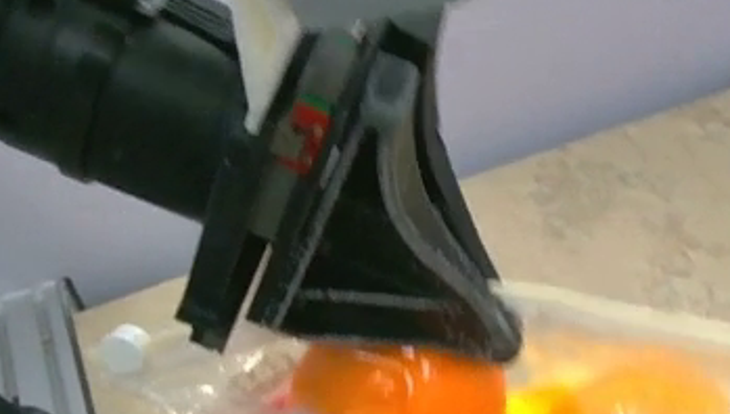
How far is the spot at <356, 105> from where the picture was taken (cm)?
21.6

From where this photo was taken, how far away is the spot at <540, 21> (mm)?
806

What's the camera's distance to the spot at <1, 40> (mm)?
237

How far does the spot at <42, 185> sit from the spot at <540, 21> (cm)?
42.0

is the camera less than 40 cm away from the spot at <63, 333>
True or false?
False

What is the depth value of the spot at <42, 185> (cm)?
75.0

